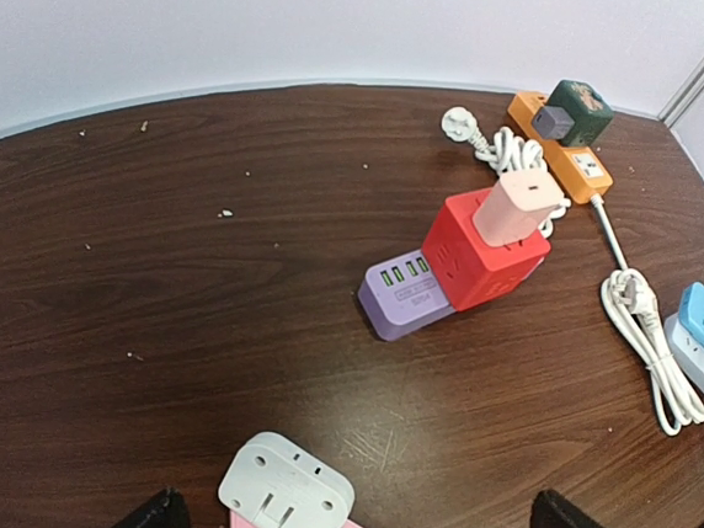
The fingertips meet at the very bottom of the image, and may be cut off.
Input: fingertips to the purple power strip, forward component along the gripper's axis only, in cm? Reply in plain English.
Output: About 20.6 cm.
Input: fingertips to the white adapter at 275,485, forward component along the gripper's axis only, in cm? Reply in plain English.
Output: About 7.5 cm.
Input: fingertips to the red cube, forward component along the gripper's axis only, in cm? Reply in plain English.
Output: About 17.6 cm.
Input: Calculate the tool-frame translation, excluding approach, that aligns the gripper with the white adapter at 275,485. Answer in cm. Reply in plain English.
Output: Move the gripper 4.3 cm left and 7.7 cm down.
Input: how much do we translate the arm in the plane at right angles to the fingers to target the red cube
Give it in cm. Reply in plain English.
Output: Roughly 7.3 cm right and 0.0 cm up.
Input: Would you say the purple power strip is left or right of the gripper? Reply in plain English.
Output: That's right.
